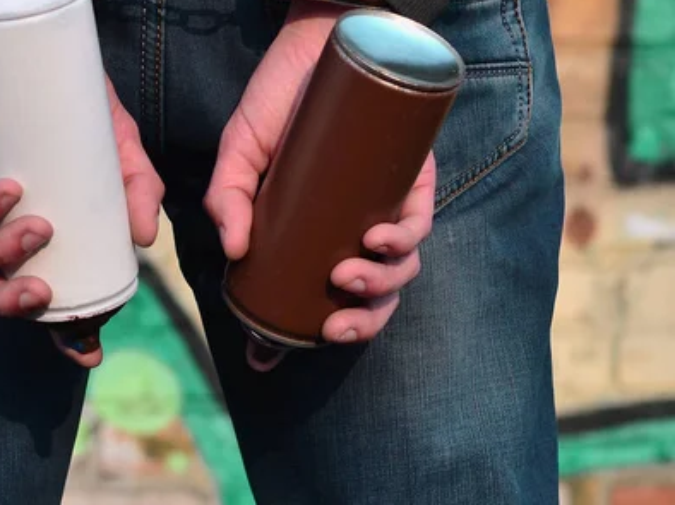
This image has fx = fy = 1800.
the brown spray can width (real): 64 millimetres
camera depth of the brown spray can: 855 millimetres
